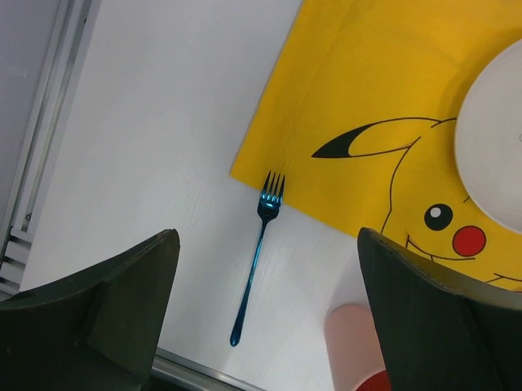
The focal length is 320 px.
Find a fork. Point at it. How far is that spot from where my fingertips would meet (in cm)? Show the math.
Where the fingertips would meet: at (267, 237), depth ≈ 14.9 cm
Fork: at (271, 199), depth ≈ 34.6 cm
Ahead = object depth − fingertip depth = 34.6 − 14.9 = 19.7 cm
Right of the fingertips ≈ 0.6 cm
Down from the fingertips ≈ -1.5 cm
Straight-line distance = √(ahead² + right² + down²) = √(19.7² + 0.6² + (-1.5)²) = 19.8 cm
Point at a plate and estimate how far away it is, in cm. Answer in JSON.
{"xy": [488, 132], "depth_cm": 31.6}
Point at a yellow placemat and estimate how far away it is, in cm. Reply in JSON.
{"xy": [372, 77], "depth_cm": 32.1}
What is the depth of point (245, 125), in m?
0.34
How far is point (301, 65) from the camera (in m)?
0.32
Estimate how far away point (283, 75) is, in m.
0.33
